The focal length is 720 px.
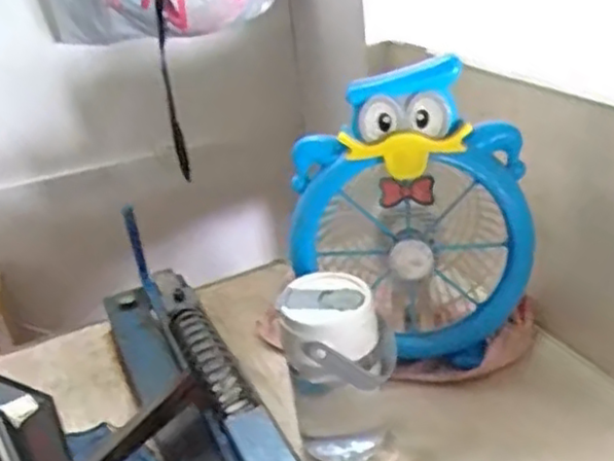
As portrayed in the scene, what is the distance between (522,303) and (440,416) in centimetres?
16.1

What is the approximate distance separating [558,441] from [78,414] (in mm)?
494

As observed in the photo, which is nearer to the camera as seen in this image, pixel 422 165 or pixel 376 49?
pixel 422 165

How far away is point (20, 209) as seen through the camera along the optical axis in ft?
3.868

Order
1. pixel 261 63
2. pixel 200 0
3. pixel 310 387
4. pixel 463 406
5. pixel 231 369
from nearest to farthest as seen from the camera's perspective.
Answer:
pixel 231 369
pixel 310 387
pixel 463 406
pixel 200 0
pixel 261 63

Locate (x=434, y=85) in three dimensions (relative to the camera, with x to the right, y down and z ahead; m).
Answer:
(0.109, -0.124, 0.617)

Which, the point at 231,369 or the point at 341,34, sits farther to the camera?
the point at 341,34

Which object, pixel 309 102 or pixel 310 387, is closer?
pixel 310 387

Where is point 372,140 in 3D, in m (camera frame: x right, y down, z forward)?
(0.058, -0.079, 0.630)

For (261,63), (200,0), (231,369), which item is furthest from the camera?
(261,63)

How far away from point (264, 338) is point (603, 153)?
16.33 inches

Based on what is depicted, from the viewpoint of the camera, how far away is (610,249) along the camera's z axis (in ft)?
2.200

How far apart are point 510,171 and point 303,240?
0.201 meters

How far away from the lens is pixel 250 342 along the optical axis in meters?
0.826

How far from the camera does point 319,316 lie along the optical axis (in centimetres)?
57.6

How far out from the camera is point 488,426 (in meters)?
0.668

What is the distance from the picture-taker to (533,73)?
51.24 inches

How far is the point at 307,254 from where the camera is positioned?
0.678 metres

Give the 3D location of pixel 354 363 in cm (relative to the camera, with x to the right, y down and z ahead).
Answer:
(3.8, 10.8, 58.0)

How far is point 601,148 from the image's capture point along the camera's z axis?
0.636 metres

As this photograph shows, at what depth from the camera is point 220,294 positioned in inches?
36.53

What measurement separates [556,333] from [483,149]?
219 mm

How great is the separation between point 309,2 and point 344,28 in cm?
8.4
